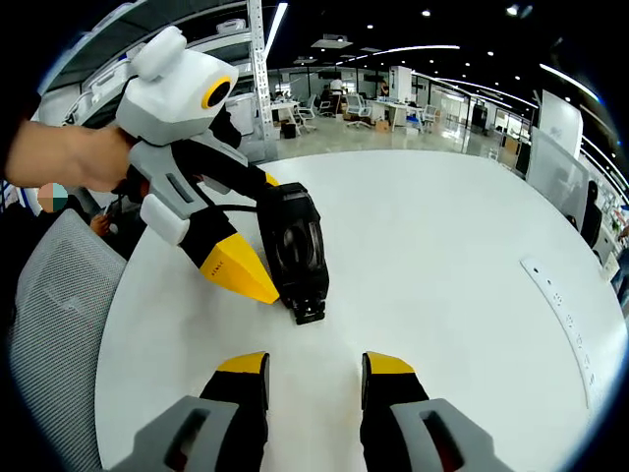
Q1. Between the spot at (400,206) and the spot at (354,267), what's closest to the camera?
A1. spot at (354,267)

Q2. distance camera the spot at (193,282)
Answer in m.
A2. 0.201

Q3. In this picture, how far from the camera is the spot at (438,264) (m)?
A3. 0.200

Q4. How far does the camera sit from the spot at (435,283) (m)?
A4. 0.181

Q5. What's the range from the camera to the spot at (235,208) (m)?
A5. 0.323

